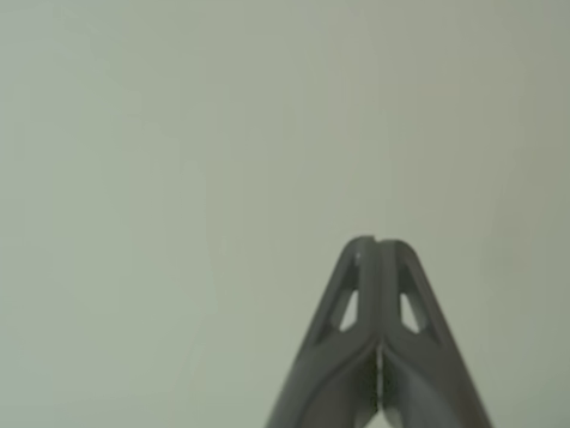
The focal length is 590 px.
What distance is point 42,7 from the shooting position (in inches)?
23.20

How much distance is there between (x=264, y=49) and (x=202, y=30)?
0.063 m

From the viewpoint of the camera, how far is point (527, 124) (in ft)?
2.075

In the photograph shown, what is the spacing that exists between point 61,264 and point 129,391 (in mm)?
211

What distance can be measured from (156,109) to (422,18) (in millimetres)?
292

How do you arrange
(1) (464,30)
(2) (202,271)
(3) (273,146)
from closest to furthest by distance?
(1) (464,30) < (3) (273,146) < (2) (202,271)

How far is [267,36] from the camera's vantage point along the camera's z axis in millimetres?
600

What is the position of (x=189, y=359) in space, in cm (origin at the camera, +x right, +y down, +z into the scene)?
(-12.2, 19.0, 79.4)

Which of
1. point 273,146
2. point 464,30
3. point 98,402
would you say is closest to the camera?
point 464,30

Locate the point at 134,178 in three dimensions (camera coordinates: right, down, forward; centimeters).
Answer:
(-16.3, -4.0, 67.3)

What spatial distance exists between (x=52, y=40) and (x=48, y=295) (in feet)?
1.015

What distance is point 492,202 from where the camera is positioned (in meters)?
0.682

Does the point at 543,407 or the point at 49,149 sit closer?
the point at 49,149

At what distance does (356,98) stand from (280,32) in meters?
0.104

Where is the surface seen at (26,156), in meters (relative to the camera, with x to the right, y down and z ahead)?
(-0.272, -0.061, 0.660)

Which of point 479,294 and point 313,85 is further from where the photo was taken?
point 479,294

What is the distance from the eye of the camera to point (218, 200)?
68.7 cm

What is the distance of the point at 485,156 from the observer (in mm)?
653

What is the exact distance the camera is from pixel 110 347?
78.5 cm

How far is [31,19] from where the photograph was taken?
595 millimetres

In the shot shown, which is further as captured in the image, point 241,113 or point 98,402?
point 98,402

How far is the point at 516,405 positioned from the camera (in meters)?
0.842

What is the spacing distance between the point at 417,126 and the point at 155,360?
1.489ft
